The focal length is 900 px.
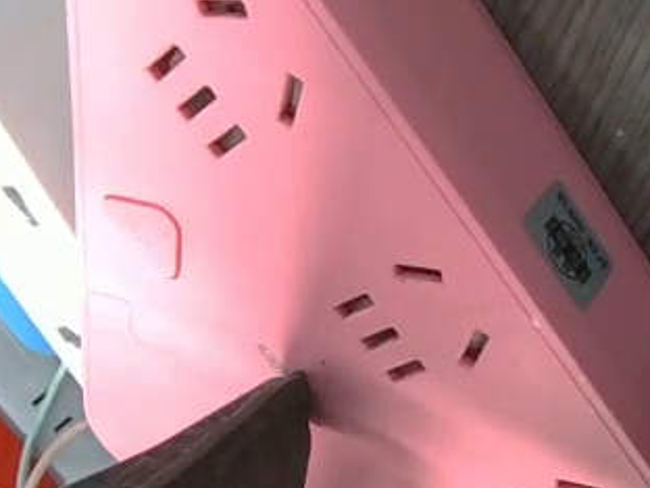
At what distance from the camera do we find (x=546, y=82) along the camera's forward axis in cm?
13.3

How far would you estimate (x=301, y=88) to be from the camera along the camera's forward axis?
12.1cm

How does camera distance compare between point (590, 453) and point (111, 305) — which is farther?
point (111, 305)

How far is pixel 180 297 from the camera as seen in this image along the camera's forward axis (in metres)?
0.161

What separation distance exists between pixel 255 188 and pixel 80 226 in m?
0.043

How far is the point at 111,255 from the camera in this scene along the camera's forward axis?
0.165 m

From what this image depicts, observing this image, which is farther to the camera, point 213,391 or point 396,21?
point 213,391

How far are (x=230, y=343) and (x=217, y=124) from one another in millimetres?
43

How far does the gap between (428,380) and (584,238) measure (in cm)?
3.2

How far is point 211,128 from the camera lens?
13.5 centimetres

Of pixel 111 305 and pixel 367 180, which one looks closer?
pixel 367 180

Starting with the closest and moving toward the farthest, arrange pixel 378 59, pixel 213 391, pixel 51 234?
pixel 378 59, pixel 213 391, pixel 51 234

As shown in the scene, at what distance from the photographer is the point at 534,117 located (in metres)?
0.128

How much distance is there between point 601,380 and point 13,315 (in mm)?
206

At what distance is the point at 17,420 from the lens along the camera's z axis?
338 mm

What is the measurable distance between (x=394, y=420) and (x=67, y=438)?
0.227 meters

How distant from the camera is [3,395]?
13.14 inches

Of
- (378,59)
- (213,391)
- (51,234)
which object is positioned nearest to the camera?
(378,59)

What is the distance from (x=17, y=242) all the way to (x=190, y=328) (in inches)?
2.44

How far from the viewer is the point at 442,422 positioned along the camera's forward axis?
0.457 ft

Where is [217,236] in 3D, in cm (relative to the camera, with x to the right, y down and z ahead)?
(-1.5, -0.1, 14.7)

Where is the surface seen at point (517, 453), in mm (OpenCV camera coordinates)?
(29, 32, 133)

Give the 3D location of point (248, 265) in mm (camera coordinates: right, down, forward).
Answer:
(-11, 4, 146)
